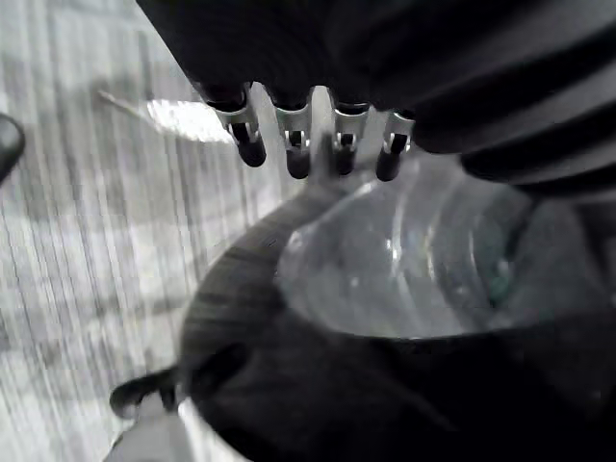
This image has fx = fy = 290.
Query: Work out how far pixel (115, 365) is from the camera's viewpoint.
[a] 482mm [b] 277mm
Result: [a]
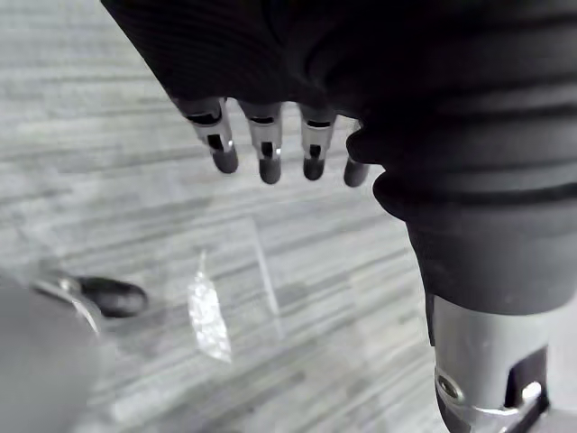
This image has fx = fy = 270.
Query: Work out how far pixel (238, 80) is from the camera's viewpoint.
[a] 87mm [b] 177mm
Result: [a]
